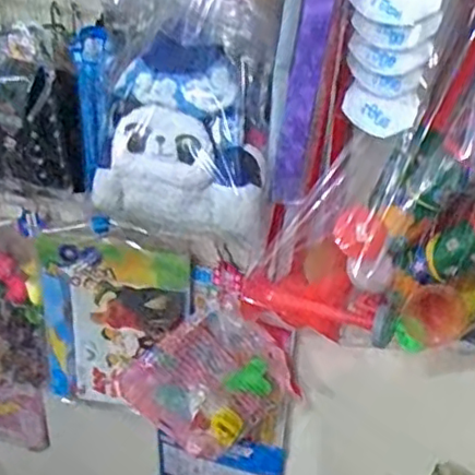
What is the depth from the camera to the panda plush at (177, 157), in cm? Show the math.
Edges: (166, 35), (166, 231)
Real size parallel to the image plane ≈ 22.8 cm
Apparent size = 231 - 35 = 196 px
Focal length ≈ 680 px
Depth = focal length * real size / apparent size = 680 * 22.8 / 196 = 79.1 cm
